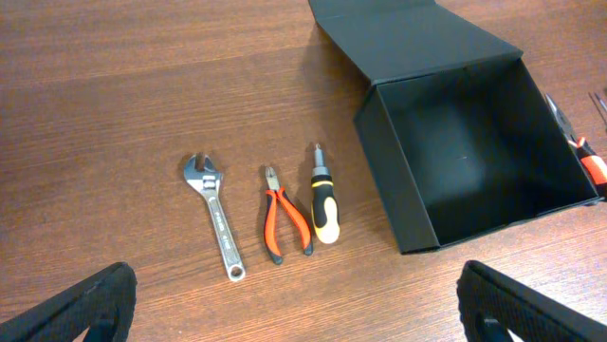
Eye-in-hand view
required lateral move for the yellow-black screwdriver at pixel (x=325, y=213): right
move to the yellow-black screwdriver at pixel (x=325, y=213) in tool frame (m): right: 0.023, then down: 0.116, then forward: 0.211
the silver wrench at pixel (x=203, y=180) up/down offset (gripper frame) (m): down: 0.090
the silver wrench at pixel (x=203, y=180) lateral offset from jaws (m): left: 0.115
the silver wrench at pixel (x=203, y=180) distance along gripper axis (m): 0.239
